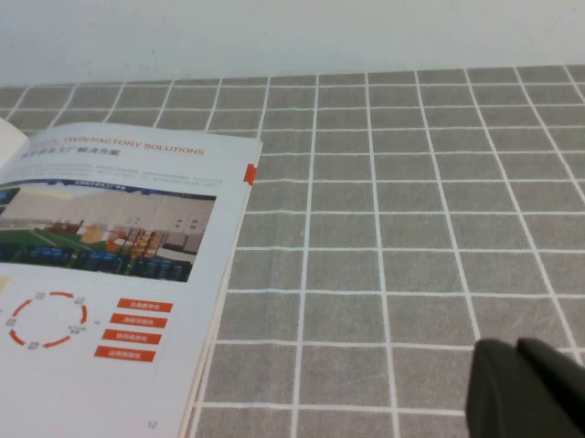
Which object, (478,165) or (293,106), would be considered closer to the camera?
(478,165)

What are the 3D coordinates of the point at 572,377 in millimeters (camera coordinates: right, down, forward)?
(49, 25, 97)

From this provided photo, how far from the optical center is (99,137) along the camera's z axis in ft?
1.556

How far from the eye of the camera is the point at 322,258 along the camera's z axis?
35.4 centimetres

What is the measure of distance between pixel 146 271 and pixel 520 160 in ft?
0.968

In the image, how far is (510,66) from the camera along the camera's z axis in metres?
0.556

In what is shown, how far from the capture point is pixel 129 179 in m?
0.425

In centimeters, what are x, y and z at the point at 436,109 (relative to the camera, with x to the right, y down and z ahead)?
(13.2, -11.1, 50.5)

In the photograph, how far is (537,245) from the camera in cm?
36.0

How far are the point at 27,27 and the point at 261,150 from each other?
27.4cm

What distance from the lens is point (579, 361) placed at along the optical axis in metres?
0.290

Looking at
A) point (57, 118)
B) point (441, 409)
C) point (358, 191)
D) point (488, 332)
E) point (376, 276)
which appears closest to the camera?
point (441, 409)

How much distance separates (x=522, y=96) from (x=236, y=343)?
37.3cm

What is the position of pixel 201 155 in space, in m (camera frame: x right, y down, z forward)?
(-0.072, -0.062, 0.451)

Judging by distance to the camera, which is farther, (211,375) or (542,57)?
(542,57)

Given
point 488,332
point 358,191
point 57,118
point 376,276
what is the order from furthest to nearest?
point 57,118
point 358,191
point 376,276
point 488,332

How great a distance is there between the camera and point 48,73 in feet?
1.867

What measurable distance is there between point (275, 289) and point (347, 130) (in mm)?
201

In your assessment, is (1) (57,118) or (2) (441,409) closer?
(2) (441,409)

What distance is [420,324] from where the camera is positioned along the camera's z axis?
31.0cm

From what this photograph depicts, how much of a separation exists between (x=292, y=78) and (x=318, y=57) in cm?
3.3

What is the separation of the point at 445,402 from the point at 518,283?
10.1 centimetres

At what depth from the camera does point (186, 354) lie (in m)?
0.297
